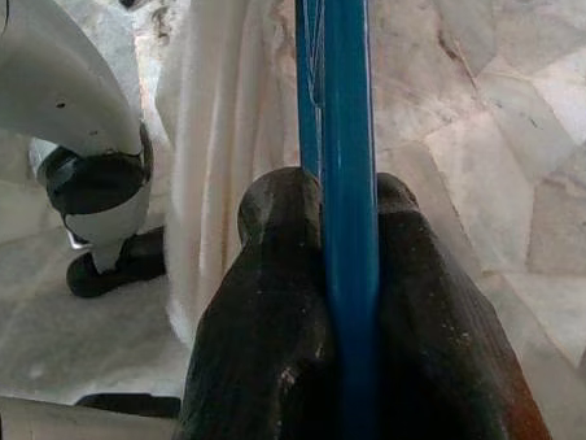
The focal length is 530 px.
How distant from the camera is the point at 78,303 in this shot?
0.791 metres

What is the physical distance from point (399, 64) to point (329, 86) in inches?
39.58

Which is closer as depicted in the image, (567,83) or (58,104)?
(58,104)

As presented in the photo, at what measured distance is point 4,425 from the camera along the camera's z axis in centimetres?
22.0

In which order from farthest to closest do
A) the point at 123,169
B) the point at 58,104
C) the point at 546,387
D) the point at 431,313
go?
the point at 546,387 → the point at 123,169 → the point at 58,104 → the point at 431,313

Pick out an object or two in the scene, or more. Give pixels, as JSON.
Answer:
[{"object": "blue hanger", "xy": [348, 140]}]

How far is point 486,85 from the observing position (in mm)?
991

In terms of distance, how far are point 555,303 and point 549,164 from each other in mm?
259

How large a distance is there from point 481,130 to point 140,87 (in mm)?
629

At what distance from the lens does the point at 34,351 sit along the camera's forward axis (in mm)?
759

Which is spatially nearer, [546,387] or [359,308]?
[359,308]

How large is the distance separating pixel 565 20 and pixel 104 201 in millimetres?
1058

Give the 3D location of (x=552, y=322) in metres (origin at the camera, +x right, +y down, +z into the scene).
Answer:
(0.401, 0.159, 0.796)

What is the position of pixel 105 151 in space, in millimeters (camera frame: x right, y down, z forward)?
(-148, -55, 423)

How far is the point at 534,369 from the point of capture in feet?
2.520

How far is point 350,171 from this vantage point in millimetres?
65

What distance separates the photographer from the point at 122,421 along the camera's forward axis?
28.9 cm

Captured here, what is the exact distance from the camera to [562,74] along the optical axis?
1.010 m
